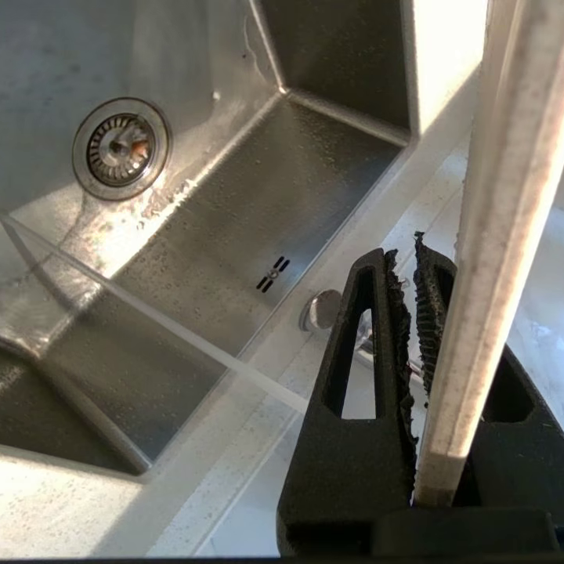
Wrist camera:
### Is the drain located at (121,139) more than 7 cm wide, edge to edge? Write 1 for yes and 0 for no.
1

